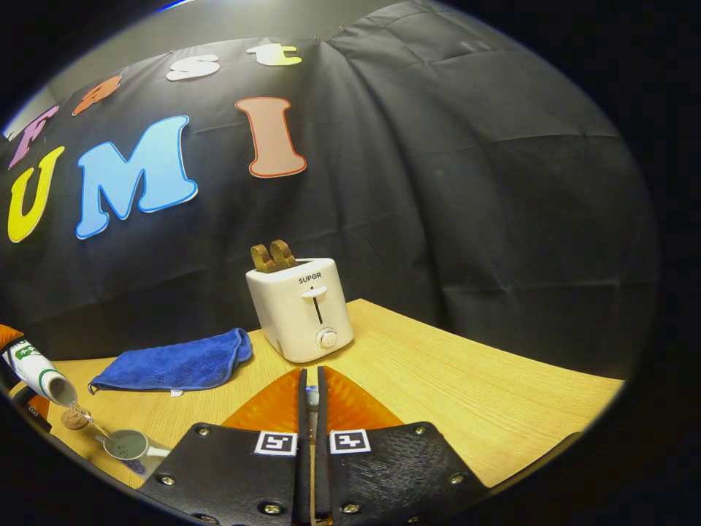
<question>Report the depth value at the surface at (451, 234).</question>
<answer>I'd say 0.470 metres.</answer>
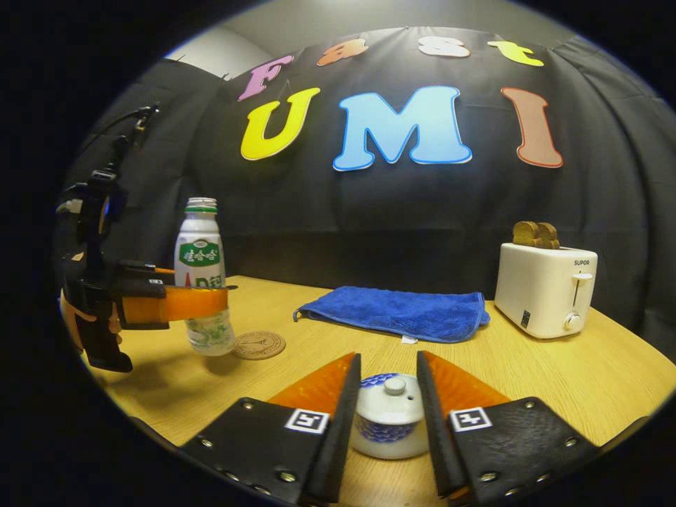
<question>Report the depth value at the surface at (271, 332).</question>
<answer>I'd say 0.346 metres.</answer>
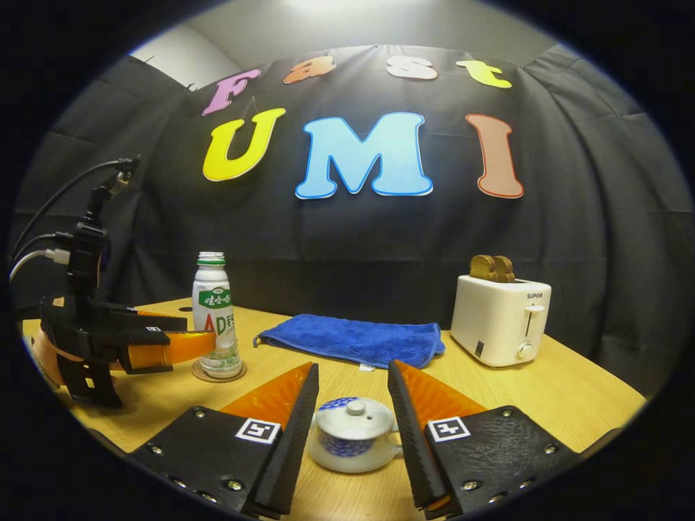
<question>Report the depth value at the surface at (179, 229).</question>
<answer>I'd say 0.683 metres.</answer>
